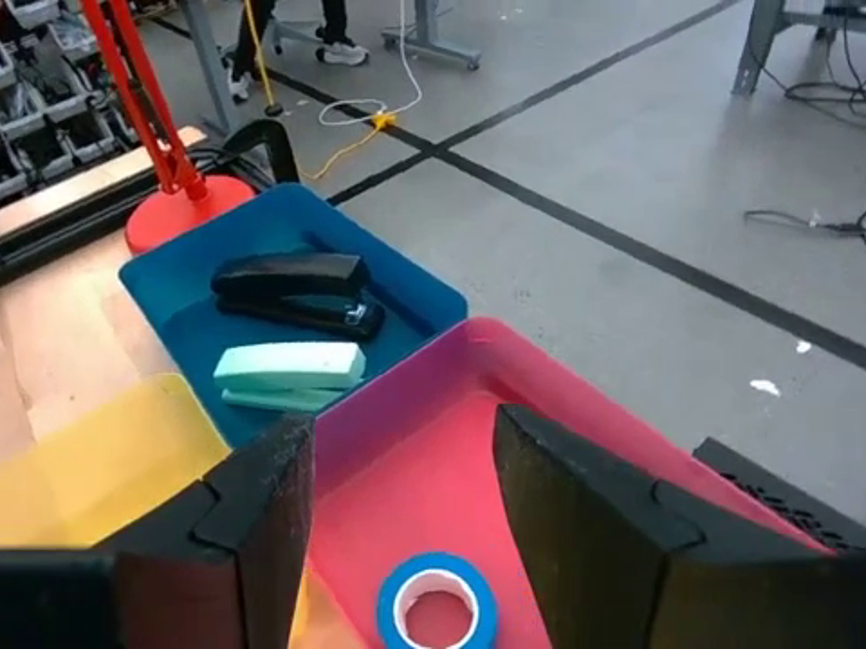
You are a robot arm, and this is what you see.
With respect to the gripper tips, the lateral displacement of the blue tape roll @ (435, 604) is 38 millimetres right.
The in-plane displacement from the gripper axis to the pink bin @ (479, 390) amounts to 83 millimetres right and 132 millimetres down.
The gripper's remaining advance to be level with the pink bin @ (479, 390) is 281 millimetres.
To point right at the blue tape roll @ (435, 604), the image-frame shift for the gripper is down.
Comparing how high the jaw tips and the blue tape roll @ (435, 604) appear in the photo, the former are higher.
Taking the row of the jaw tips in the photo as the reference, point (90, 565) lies below it.
